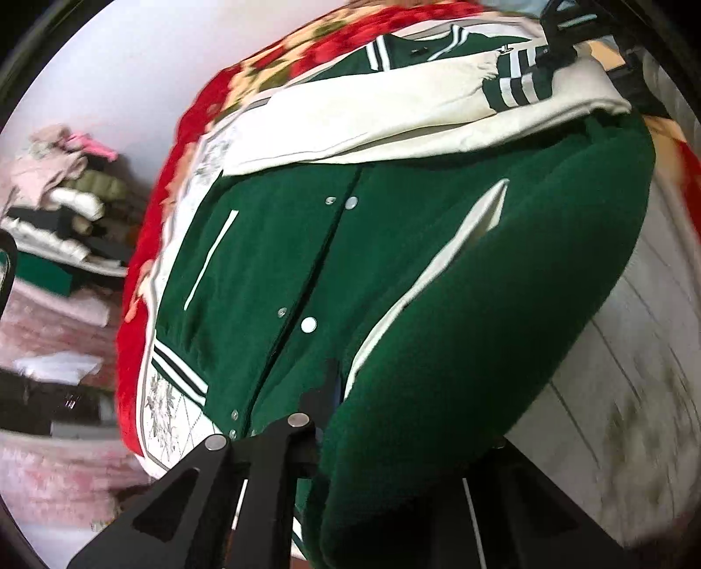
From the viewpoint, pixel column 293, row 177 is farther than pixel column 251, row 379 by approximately 1.6 in.
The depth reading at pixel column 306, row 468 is 2.5 in.
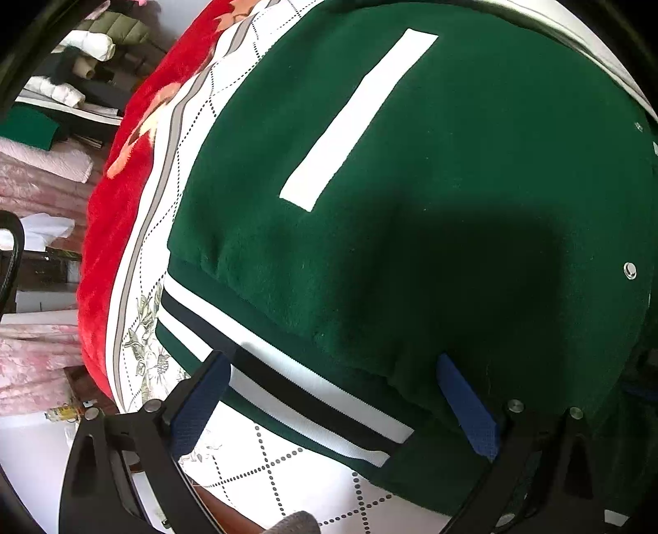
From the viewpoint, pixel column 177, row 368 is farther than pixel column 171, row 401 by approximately 3.6 in.
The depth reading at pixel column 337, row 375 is 4.0 in.
